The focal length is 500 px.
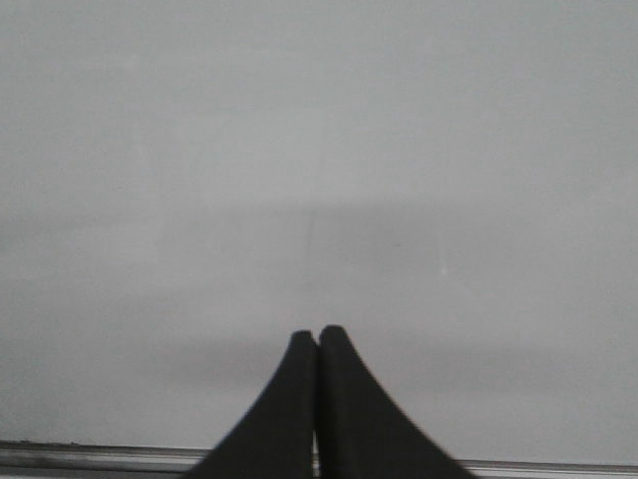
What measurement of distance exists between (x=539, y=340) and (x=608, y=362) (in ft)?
0.129

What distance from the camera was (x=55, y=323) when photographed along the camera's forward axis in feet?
0.883

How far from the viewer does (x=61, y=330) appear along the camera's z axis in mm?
271

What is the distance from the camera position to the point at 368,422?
0.251 ft

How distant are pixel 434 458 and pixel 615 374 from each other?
0.809 ft

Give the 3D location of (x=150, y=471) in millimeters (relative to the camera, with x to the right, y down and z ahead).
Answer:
(-109, 150, 329)

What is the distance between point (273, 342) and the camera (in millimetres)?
265

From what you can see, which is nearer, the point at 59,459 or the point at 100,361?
the point at 100,361

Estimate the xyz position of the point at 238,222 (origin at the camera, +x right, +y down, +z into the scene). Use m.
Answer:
(-0.038, -0.008, 0.237)

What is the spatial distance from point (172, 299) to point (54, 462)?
0.528 feet

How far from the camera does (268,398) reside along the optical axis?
84 mm

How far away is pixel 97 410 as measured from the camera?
0.980 feet

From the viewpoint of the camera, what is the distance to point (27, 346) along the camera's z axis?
27.7cm

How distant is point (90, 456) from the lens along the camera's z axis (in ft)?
1.034

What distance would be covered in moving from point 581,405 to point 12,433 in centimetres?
34.0

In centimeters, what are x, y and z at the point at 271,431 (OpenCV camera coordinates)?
(-0.7, 2.8, 7.4)

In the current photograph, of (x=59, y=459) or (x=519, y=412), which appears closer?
(x=519, y=412)

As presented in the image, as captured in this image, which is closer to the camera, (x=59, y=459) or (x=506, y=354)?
(x=506, y=354)

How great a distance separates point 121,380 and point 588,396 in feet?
0.846

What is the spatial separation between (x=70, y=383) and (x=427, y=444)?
10.84 inches

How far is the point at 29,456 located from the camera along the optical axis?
0.323m
